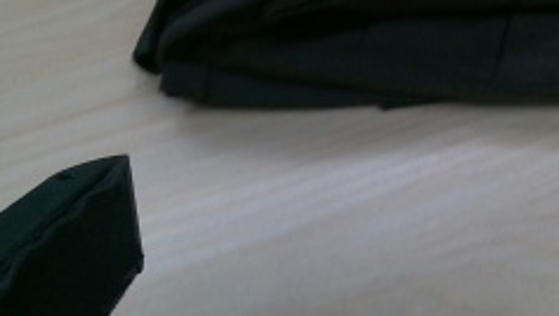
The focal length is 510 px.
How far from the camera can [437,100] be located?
20.1 cm

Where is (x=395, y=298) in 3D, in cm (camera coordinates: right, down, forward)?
(3.8, 4.6, 16.5)

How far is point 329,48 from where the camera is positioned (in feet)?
0.634

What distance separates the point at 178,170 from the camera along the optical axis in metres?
0.201

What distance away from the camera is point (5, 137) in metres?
0.219

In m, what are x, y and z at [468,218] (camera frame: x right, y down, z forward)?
(0.067, 0.021, 0.175)

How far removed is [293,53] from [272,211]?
0.197ft

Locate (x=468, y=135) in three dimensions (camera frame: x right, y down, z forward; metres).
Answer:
(0.073, -0.009, 0.192)

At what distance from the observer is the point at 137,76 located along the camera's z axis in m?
0.227

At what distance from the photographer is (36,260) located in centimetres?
7.0

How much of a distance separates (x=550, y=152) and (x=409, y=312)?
8.3cm

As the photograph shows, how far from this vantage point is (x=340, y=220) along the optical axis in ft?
0.596

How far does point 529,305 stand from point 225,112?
133mm

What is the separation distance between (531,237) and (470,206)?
0.076 feet

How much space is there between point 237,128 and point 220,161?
1.6 centimetres

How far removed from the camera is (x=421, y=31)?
0.187 metres

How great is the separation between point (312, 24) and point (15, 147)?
0.417 ft

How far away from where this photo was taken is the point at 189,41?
198 millimetres
